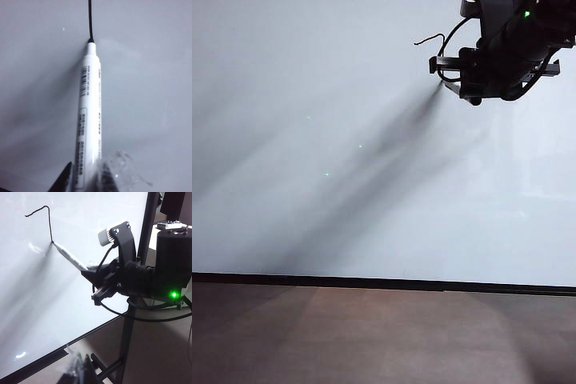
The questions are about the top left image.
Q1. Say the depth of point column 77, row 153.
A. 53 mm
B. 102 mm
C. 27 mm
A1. B

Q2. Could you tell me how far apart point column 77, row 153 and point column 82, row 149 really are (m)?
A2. 0.003 m.

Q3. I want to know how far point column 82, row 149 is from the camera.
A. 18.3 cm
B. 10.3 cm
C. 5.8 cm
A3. B

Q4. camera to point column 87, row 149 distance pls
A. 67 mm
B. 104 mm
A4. B

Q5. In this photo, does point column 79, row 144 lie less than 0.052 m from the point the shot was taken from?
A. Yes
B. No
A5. B

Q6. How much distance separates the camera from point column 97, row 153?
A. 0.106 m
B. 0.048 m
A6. A

